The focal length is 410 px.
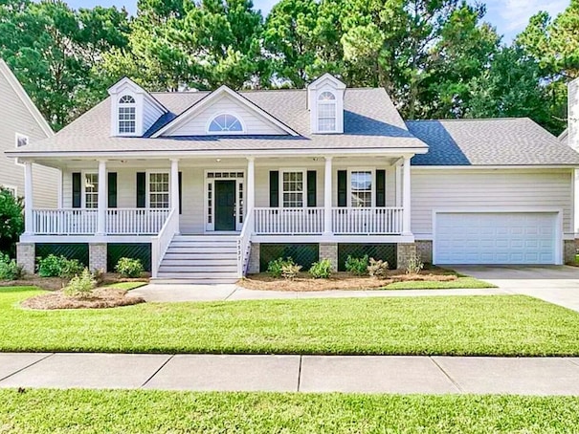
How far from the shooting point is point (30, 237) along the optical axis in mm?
12978

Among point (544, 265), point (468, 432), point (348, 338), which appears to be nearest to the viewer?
point (468, 432)

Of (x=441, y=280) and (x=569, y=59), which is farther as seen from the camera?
(x=569, y=59)

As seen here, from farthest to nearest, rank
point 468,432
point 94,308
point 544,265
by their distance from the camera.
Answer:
1. point 544,265
2. point 94,308
3. point 468,432

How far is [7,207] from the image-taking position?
14800 millimetres

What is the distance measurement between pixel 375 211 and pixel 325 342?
28.2ft

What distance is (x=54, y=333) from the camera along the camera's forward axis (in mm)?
5808

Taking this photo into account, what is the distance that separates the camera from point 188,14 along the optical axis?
27.3 metres

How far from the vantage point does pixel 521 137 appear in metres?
16.5

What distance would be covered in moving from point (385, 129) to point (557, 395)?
11.2m

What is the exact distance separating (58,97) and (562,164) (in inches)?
1166

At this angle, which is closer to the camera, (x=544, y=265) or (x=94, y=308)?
(x=94, y=308)

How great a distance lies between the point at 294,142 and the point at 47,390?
1024 cm

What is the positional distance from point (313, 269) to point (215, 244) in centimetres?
311

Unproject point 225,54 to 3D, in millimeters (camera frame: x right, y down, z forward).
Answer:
(-4256, -10762, 27490)

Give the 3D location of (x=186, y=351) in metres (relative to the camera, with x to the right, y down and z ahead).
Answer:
(-1.27, 1.66, 5.11)

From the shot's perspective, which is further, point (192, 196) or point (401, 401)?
point (192, 196)

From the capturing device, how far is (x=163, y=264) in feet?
38.6

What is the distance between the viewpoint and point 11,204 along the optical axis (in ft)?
50.0

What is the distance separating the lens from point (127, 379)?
427 cm

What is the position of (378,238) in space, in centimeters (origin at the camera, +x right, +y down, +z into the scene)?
(275, 67, 1282)

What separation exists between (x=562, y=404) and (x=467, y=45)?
2627cm

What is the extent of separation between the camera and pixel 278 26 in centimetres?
2763
